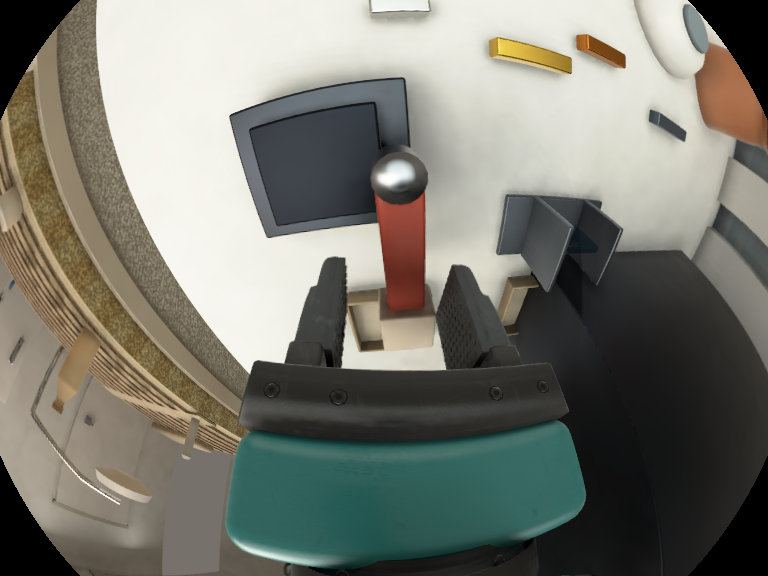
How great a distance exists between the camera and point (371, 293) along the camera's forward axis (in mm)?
262

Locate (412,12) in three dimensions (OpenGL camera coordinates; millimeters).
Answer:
(19, 180, -93)

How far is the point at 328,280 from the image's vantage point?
4.01 inches

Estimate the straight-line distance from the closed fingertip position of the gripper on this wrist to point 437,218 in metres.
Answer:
0.114

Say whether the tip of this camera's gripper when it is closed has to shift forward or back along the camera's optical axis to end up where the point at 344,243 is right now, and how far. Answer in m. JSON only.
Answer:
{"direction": "forward", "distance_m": 0.100}

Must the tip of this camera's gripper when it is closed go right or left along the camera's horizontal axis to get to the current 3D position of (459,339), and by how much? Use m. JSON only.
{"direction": "right", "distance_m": 0.027}

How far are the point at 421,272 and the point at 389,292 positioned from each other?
22 mm

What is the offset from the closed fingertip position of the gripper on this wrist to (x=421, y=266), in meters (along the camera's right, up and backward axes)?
(0.013, 0.012, 0.002)

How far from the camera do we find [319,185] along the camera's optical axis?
137 millimetres

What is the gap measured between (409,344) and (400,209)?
0.091 m

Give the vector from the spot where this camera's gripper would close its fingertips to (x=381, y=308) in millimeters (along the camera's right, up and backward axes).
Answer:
(-8, -12, -22)

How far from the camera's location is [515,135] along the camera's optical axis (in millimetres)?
163

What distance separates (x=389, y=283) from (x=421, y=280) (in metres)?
0.017

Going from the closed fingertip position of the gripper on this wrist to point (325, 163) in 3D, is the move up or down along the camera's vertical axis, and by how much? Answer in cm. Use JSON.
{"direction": "up", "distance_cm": 7.1}

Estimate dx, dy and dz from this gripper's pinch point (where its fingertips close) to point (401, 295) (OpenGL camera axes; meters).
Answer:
(0.004, -0.004, -0.012)

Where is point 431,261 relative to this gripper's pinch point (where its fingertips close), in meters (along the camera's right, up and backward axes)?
(0.041, 0.027, -0.118)

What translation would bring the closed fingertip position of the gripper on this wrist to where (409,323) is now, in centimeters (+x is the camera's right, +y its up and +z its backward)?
(0.9, -2.0, -1.8)

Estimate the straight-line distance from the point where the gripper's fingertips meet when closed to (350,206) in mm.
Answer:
59

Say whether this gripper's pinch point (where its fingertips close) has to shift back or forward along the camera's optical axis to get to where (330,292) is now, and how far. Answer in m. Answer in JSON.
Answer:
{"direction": "back", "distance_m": 0.034}

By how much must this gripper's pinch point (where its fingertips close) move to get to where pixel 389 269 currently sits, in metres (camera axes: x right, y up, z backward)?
(-0.003, 0.010, 0.001)
